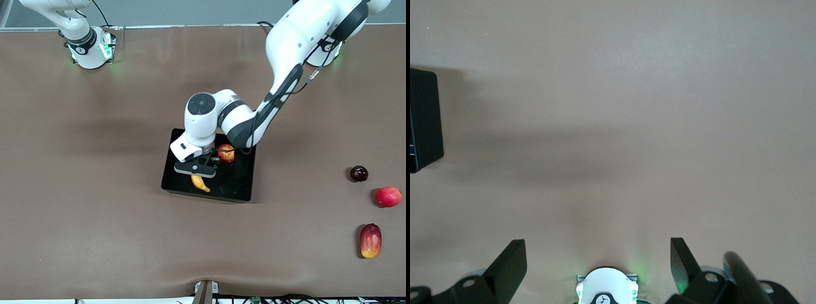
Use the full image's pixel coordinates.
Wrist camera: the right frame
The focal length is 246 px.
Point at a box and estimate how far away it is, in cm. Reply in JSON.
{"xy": [422, 121], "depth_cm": 55.6}
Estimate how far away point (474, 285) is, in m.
0.102
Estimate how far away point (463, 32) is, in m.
0.575
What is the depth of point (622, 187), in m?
0.670
